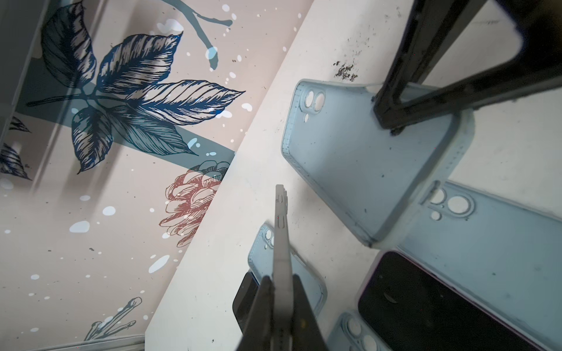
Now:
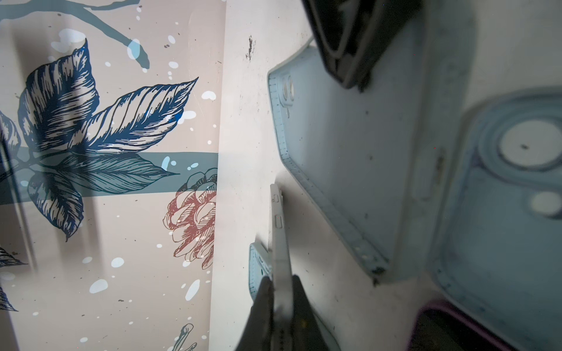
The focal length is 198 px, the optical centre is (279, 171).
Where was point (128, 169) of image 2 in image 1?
[161, 135]
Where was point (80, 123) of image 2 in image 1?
[145, 85]
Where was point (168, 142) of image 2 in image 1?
[202, 127]
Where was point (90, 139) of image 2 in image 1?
[145, 99]
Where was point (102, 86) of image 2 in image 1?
[175, 66]
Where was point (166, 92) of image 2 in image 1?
[218, 91]
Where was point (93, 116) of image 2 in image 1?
[158, 84]
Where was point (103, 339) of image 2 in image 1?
[53, 284]
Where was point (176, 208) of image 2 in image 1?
[182, 183]
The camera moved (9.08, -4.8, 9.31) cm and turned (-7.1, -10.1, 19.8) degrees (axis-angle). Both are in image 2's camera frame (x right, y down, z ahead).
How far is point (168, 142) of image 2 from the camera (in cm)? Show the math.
In image 1: (202, 127)
Lens distortion: small
With the camera's turn undone = (202, 127) rotated by (7.1, 10.1, -19.8) degrees = (224, 127)
Disparity in x = 224 - 168 = 56 px
Pixels from centre = 224 - 279 = -55 px
Depth = (focal length * move right - pixels from centre * move ahead) / disparity = (198 * 9.08 - (-55) * 9.31) / 56 = (1797.84 - (-512.05)) / 56 = 2309.89 / 56 = 41.2 cm
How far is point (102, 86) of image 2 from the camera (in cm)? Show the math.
In image 1: (175, 66)
Lens distortion: small, but non-square pixels can throw off triangulation
Depth ~ 33.3 cm
